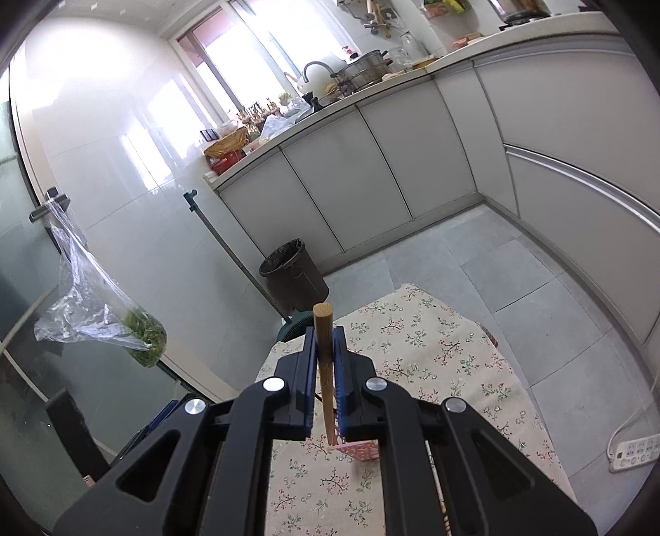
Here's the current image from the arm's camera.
Q: Distance from camera to the point at (270, 234) minus distance to the point at (340, 171): what is it, in m? Reply in plain English.
A: 0.193 m, approximately.
Q: Distance from camera to the point at (428, 144) minus distance to the point at (125, 163): what is it, in m? Reply in plain English.
A: 0.366 m, approximately.
Q: Distance from camera to the point at (244, 227) minus distance to the point at (354, 434): what is it, in m? Reply in plain English.
A: 1.235 m, approximately.
Q: Camera-to-point at (510, 151) range, in m? Reply in plain English.
A: I'd say 0.644 m.
Q: What is the distance between the point at (125, 163) and the point at (428, 144), measured point to point, in m? Reply in plain English.
A: I'd say 1.305 m.
Q: distance from the point at (270, 234) to the point at (244, 227), in m? Reply in plain English.
A: Straight line: 0.148 m.
Q: I'd like to know the distance between the point at (354, 434) and the point at (340, 171). In m, please. Reply in plain English.
A: Approximately 1.188 m.
